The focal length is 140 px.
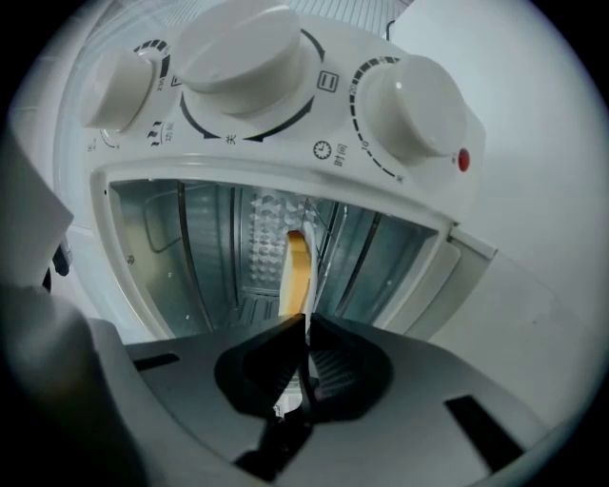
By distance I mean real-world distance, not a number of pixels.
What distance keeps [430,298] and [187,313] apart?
0.276 meters

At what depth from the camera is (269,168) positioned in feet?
0.159

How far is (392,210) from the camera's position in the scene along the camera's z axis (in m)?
0.065

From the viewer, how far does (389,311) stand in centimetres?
11.2

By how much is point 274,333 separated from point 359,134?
10.0cm

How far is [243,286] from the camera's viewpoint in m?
0.382

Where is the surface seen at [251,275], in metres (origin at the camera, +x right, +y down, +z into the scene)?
(-0.150, 0.090, 0.376)

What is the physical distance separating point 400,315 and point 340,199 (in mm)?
115

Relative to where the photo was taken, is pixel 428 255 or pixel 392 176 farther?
pixel 428 255

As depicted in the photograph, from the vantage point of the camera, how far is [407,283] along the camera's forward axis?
9.8cm

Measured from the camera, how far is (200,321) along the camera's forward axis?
0.182 m

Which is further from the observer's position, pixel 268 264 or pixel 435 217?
pixel 268 264

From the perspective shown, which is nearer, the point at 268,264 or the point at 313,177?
the point at 313,177

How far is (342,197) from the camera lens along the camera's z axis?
0.198 feet

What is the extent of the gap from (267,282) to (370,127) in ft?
1.325

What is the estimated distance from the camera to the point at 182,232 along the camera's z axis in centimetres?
12.4

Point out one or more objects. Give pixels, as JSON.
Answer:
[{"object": "knobs", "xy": [239, 56]}]

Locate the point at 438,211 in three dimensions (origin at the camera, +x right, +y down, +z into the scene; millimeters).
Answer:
(73, -17, 62)
